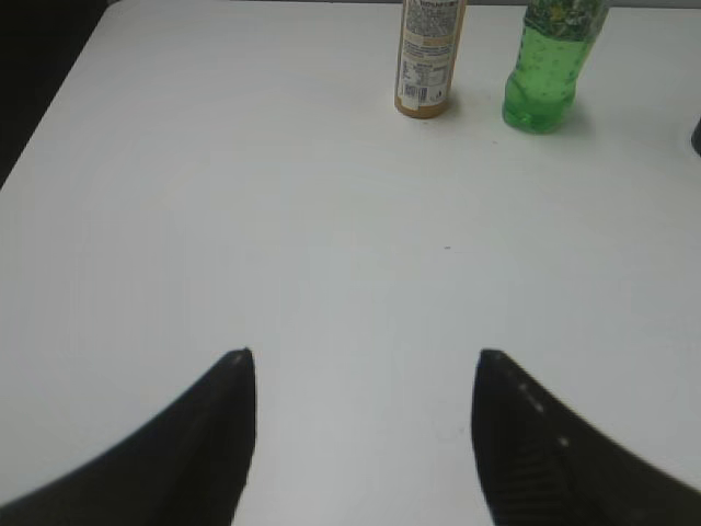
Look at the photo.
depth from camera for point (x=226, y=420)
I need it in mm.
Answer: 96 mm
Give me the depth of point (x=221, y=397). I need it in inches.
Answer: 3.7 in
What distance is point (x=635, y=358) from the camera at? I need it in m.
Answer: 0.365 m
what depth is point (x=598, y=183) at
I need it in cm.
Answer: 46.5 cm
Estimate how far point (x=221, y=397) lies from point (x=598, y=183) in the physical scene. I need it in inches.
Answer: 17.5 in
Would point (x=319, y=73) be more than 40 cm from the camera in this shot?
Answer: Yes
